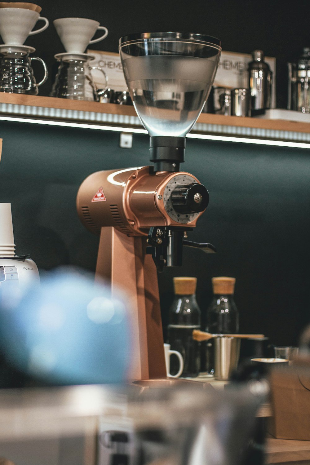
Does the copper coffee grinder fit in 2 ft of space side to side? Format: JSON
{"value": true}

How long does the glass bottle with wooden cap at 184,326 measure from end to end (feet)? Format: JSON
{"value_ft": 0.9}

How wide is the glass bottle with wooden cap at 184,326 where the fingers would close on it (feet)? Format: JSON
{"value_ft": 0.3}

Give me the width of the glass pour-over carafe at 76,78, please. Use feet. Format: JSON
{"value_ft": 0.4}

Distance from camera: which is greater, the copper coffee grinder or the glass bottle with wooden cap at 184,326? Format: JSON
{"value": "glass bottle with wooden cap"}

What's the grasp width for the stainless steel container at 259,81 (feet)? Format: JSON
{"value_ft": 0.2}

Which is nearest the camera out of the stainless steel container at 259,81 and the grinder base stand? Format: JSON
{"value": "grinder base stand"}

